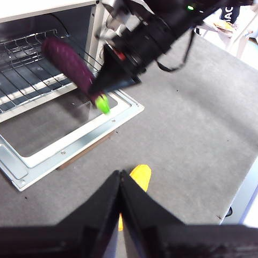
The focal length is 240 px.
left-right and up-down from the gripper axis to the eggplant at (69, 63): 91 mm to the left, 28 mm up.
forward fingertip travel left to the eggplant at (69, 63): 341 mm.
